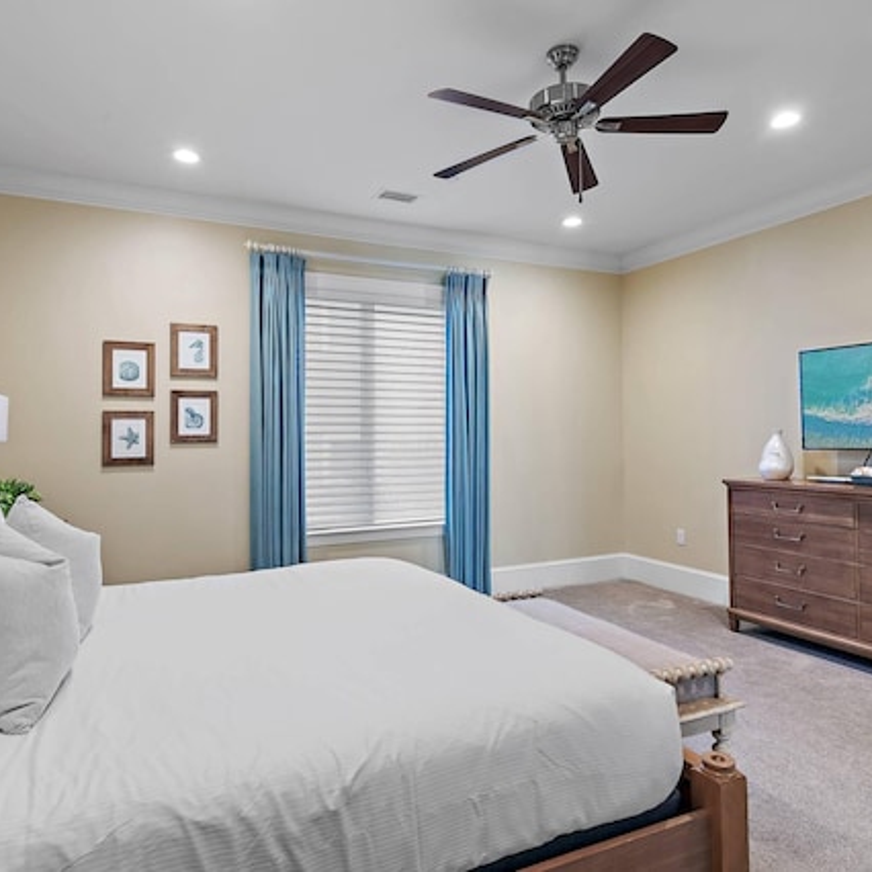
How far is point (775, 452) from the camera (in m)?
4.070
